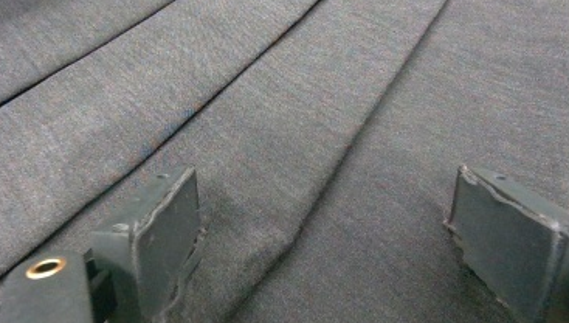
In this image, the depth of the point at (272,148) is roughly 4.6 in.
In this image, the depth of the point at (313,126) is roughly 4.8 in.
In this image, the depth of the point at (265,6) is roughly 6.2 in.
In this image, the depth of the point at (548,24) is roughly 5.7 in.
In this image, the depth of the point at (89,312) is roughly 1.8 in.
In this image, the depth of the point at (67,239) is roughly 3.8 in.
